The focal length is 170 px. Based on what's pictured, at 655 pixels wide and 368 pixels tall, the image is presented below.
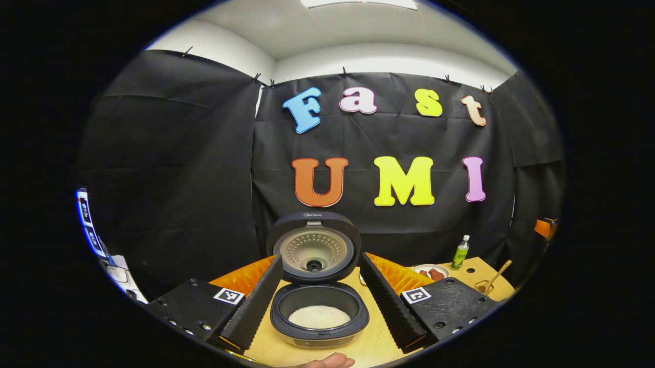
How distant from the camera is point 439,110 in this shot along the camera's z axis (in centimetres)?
71.8

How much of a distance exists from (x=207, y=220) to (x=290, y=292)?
62.6 centimetres

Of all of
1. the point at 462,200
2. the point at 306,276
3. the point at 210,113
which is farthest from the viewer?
the point at 462,200

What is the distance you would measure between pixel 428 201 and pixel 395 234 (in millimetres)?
270

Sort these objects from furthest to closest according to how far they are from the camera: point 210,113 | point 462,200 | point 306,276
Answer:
point 462,200, point 210,113, point 306,276

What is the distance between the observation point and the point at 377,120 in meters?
0.820

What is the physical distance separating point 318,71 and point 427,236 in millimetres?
1687

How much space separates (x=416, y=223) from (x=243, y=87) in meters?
1.409

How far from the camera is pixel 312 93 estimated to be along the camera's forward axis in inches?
34.73

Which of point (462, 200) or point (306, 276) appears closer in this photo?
point (306, 276)

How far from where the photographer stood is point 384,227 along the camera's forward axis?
0.810 meters

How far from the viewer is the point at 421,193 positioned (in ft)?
2.529

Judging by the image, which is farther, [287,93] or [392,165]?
[287,93]

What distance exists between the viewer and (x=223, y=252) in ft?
2.311

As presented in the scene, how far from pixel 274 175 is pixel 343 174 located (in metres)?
0.400

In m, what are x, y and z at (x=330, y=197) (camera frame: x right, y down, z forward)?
(0.013, 0.063, 0.869)

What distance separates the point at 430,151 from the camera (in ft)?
2.495

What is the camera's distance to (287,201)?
2.945 ft

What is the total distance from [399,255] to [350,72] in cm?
133.8

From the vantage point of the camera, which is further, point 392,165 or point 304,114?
point 304,114

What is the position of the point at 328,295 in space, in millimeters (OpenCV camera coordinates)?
(3, 341, 355)

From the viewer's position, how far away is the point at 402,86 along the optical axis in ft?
2.505

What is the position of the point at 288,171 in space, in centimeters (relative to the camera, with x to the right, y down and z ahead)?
(-22.2, -9.6, 90.9)
